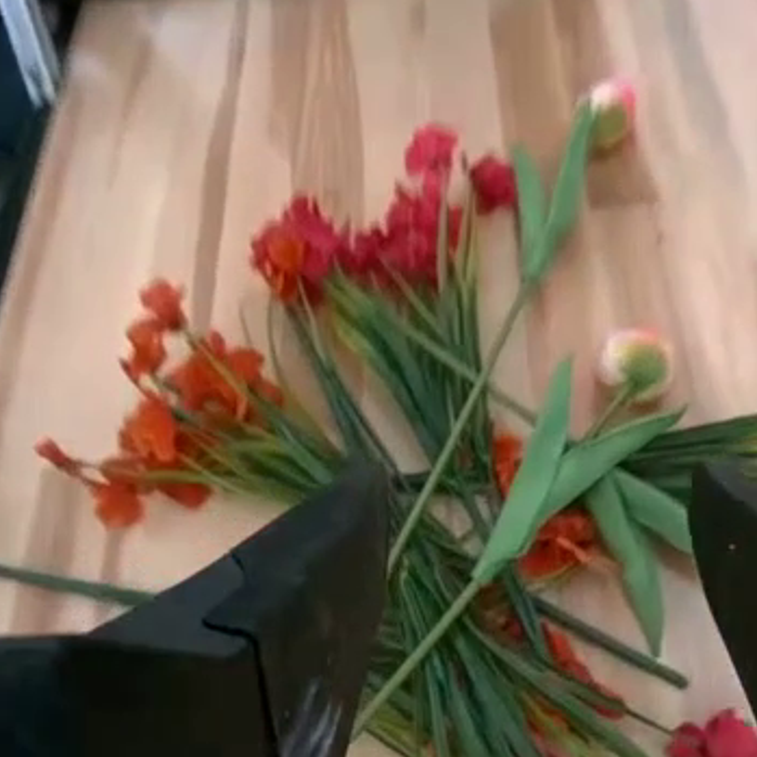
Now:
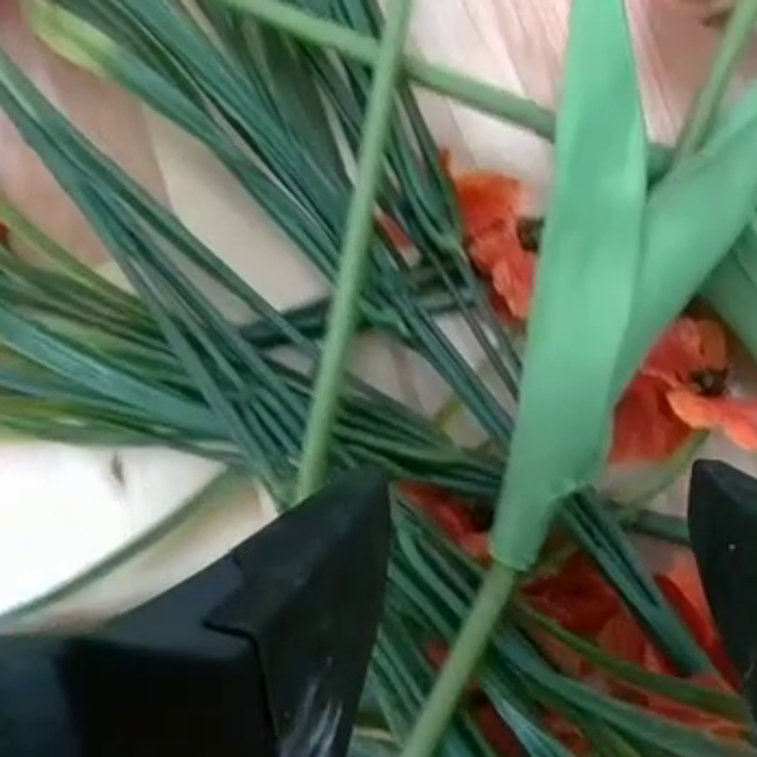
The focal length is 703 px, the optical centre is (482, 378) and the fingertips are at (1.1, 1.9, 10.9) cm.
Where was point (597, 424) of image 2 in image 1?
[529, 539]
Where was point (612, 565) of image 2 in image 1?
[519, 606]
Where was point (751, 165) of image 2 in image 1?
[605, 453]
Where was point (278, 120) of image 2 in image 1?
[428, 395]
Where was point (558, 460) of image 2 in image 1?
[505, 548]
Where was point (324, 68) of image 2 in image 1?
[452, 379]
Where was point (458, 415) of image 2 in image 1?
[471, 539]
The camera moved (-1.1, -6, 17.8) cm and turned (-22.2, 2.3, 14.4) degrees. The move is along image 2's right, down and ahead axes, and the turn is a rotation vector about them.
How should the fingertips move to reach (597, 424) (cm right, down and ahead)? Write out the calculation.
Same point in image 1: (529, 539)
Lens distortion: small
With the camera's turn undone = (529, 539) rotated by (22.2, -2.3, -14.4) degrees = (504, 253)
Shift in y = 253 − 424 = -171 px
Pixels from centre = 253 − 378 = -125 px
Depth = (focal length × move down − pixels from centre × move ahead) ÷ shift = (703 × (-6) − (-125) × 17.8) ÷ (-171) = (-4218 − (-2225)) ÷ (-171) = -1993 ÷ (-171) = 11.7 cm
Right of the camera = (x − centre x) × depth ÷ focal length = (597 − 482) × 11.7 ÷ 703 = 1.9 cm
Down from the camera = (y − centre y) × depth ÷ focal length = (424 − 378) × 11.7 ÷ 703 = 0.8 cm
Offset = (right, down, depth) − fingertips = (1.9, 0.8, 11.7) − (1.1, 1.9, 10.9) = (0.8, -1.1, 0.8) cm
Between the fingers? maybe
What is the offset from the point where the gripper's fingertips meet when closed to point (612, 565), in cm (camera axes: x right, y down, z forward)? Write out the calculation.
Same point in image 1: (519, 606)
Lens distortion: small
With the camera's turn undone = (519, 606) rotated by (22.2, -2.3, -14.4) degrees = (509, 317)
Shift in y = 317 − 565 = -248 px
Pixels from centre = 317 − 378 = -61 px
Depth = (focal length × move down − pixels from centre × move ahead) ÷ shift = (703 × (-6) − (-61) × 17.8) ÷ (-248) = (-4218 − (-1085.8)) ÷ (-248) = -3132.2 ÷ (-248) = 12.6 cm
Right of the camera = (x − centre x) × depth ÷ focal length = (612 − 482) × 12.6 ÷ 703 = 2.3 cm
Down from the camera = (y − centre y) × depth ÷ focal length = (565 − 378) × 12.6 ÷ 703 = 3.4 cm
Offset = (right, down, depth) − fingertips = (2.3, 3.4, 12.6) − (1.1, 1.9, 10.9) = (1.2, 1.5, 1.7) cm
Between the fingers? no
